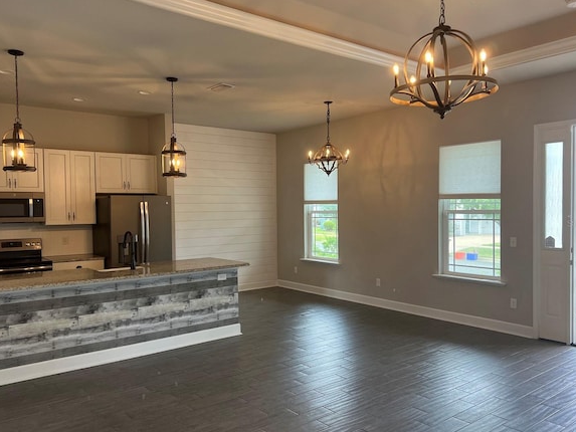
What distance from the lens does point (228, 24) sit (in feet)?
12.3

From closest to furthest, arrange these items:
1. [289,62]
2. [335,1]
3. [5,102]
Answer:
[335,1] → [289,62] → [5,102]

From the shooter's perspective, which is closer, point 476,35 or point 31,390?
point 31,390

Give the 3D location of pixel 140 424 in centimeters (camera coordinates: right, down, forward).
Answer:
(-108, 153, 334)

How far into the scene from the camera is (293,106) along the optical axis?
671cm

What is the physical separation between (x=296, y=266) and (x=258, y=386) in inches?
189

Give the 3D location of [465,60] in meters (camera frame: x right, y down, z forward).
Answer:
(1.96, -1.71, 5.12)

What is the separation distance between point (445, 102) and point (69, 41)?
3.22 metres

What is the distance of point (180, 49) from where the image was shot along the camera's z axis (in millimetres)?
4253

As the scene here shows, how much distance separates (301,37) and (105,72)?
2.24 meters

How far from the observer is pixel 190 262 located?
18.2 feet

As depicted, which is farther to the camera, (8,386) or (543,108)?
(543,108)

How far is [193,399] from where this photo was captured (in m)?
3.78

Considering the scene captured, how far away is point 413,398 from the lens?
147 inches

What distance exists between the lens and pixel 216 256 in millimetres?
8274

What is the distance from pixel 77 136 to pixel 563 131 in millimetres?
6427

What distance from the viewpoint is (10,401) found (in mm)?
3761

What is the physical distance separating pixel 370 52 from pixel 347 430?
11.6 ft

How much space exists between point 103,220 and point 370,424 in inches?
188

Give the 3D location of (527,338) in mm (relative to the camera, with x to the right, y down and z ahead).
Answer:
(2796, 1428, 5382)

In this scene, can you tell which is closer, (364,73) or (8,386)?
(8,386)

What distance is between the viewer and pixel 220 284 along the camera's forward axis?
5519mm

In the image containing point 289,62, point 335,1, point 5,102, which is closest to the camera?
point 335,1
